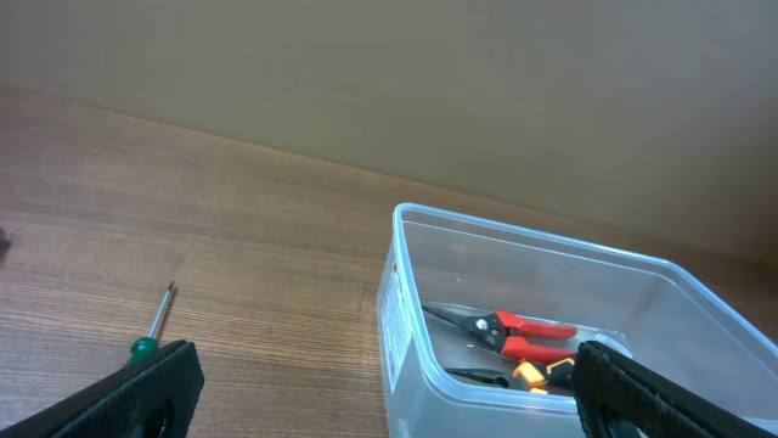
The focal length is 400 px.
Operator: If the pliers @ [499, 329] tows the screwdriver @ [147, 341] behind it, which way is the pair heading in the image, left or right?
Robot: right
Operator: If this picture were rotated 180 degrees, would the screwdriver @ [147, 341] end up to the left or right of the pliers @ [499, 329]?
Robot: right
